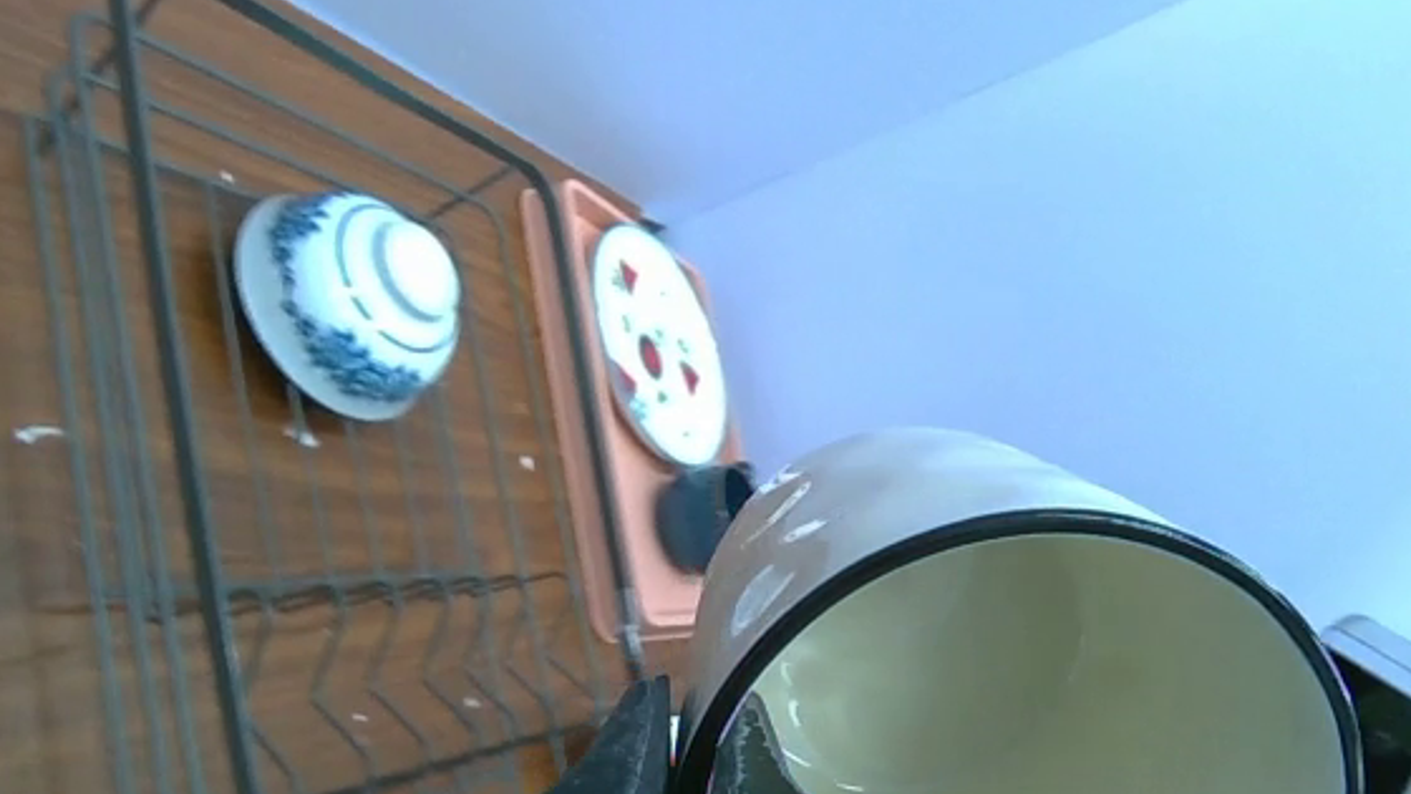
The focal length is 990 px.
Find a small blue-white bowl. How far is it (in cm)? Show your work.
Position in the image: (348, 298)
Opposite edges: (346, 192), (346, 417)
Apparent span = 417 - 192 = 225 px
Actual span ≈ 10.7 cm
Distance = focal length * actual span / apparent span = 990 * 10.7 / 225 = 47.1 cm
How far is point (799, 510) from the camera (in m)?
0.145
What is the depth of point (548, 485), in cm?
67.6
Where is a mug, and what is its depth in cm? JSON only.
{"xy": [1014, 676], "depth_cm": 19.0}
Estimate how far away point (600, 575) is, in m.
0.687
